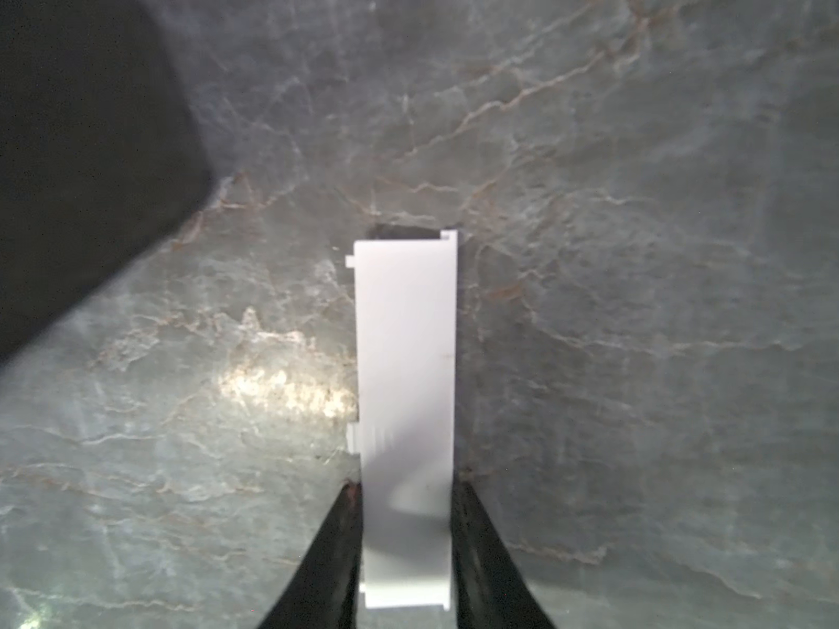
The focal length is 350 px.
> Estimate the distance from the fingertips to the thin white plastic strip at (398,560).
around 1.5cm
